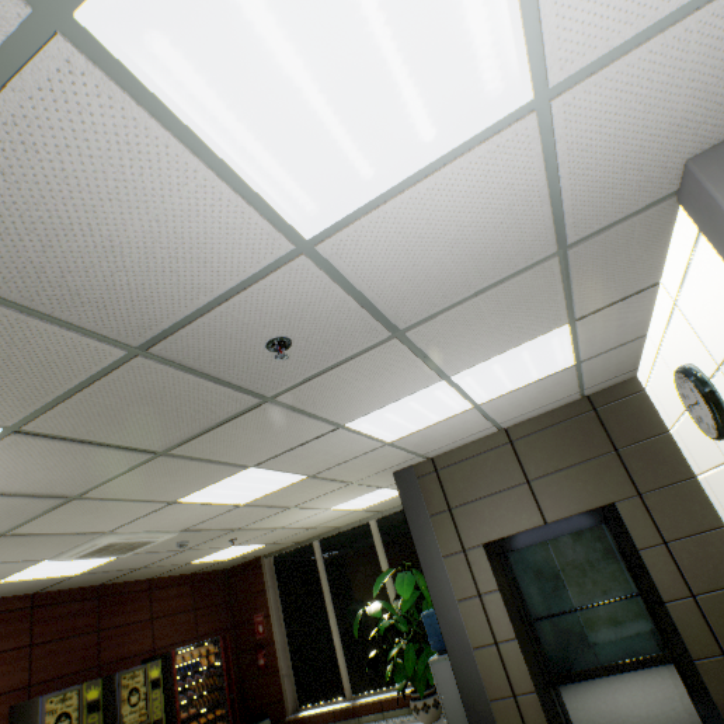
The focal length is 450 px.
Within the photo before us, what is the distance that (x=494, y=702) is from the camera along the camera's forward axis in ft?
15.2

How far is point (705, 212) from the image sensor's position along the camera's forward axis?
207 cm

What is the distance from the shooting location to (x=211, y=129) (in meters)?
1.36

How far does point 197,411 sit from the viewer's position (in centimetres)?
290

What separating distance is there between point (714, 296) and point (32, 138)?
9.93 ft

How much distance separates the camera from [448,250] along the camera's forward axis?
2.15 m

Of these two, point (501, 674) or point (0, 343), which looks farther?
point (501, 674)

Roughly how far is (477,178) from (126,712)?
8.09 meters

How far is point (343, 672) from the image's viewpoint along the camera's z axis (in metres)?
8.15

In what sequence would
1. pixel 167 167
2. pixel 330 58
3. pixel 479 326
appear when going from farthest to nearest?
pixel 479 326
pixel 167 167
pixel 330 58

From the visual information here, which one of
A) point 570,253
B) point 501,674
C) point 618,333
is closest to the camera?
point 570,253

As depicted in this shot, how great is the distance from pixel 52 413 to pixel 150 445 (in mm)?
790

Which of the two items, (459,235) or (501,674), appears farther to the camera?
(501,674)

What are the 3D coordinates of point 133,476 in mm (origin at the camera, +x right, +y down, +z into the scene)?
(-1820, 924, 3581)

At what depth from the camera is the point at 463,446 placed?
563 cm

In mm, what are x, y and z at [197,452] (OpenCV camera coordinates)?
(-1284, 716, 3501)

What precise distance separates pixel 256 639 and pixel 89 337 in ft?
30.1

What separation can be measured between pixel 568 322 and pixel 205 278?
2.56m

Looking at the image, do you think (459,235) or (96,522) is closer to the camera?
(459,235)

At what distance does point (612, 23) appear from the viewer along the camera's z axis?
141 cm

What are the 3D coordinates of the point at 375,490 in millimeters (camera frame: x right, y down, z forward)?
(210, 1948, 6677)

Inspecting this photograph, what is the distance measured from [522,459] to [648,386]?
1.55 m

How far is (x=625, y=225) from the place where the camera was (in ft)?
7.75
